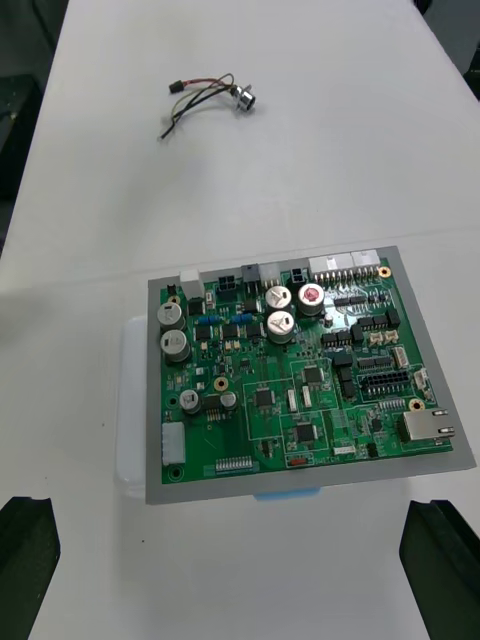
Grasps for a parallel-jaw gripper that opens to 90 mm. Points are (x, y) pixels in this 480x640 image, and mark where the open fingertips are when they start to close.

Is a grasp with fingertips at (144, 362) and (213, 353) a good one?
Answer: Yes

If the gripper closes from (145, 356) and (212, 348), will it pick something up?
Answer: Yes

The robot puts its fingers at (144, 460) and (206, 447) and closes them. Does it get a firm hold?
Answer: Yes

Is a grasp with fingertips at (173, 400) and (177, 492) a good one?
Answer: No

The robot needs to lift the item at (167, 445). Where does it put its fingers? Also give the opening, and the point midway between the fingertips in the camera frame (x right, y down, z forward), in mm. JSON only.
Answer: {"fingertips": [[147, 446], [203, 444]], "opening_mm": 35, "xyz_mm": [-36, 76, 241]}

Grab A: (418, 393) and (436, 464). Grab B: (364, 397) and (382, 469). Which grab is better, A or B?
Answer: A

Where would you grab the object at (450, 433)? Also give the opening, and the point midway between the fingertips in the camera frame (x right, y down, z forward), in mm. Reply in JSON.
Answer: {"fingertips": [[412, 395], [433, 462]], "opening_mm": 39, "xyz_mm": [109, 62, 228]}

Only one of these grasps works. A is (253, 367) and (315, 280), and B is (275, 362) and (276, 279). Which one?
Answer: B

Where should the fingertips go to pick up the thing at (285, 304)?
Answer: [[266, 278], [289, 365]]

